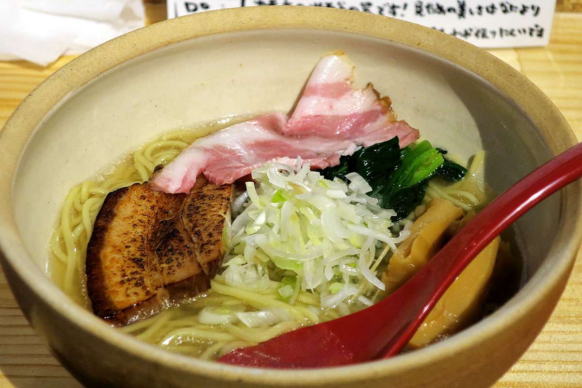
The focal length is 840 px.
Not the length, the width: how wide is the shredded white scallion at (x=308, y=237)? 2.1 inches
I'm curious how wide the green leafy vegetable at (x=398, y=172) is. 1.1 inches
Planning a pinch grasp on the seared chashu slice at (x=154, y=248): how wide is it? 1.5 inches
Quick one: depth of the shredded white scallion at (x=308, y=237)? 10.0 inches
